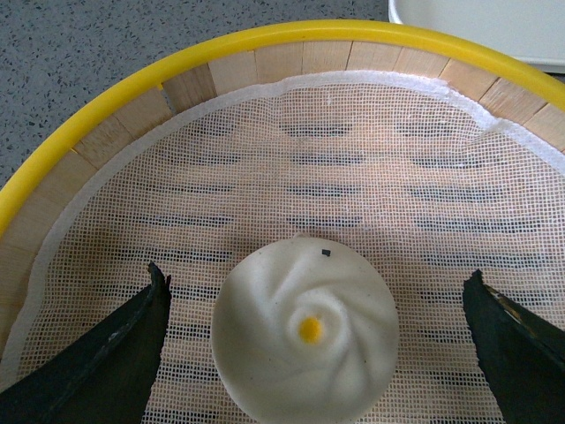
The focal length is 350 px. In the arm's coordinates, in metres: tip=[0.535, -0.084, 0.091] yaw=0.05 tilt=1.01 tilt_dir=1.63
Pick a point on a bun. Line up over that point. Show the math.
Bun: pixel (305, 339)
Where the gripper would land: (312, 291)
Error right in the picture: about -0.004 m
Error up in the picture: about -0.015 m
Picture right, in the arm's axes = (cos(yaw), sin(yaw)) = (cos(0.05), sin(0.05)) = (0.999, 0.050)
Picture up, in the arm's axes = (-sin(yaw), cos(yaw)) = (-0.050, 0.999)
Move = error right * picture right + error up * picture up = -0.004 * (0.999, 0.050) + (-0.015) * (-0.050, 0.999) = (-0.003, -0.015) m
Target = tip + move = (0.535, -0.084) + (-0.003, -0.015) = (0.532, -0.099) m
Distance to move = sqrt((-0.003)^2 + (-0.015)^2) = 0.015 m
Lined up before moving (within 0.02 m)? 0.015 < 0.02, so yes
